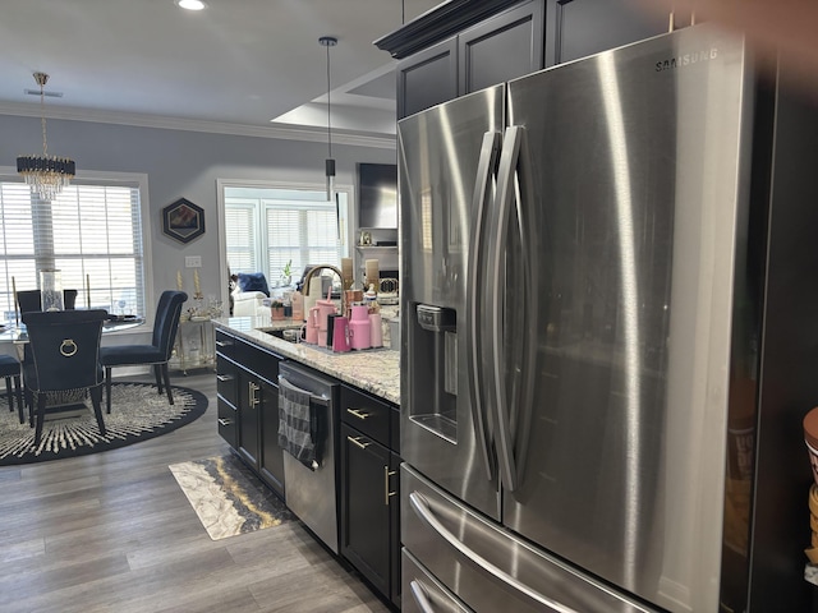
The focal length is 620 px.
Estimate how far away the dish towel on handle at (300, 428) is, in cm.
264.3
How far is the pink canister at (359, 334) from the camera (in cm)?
296.3
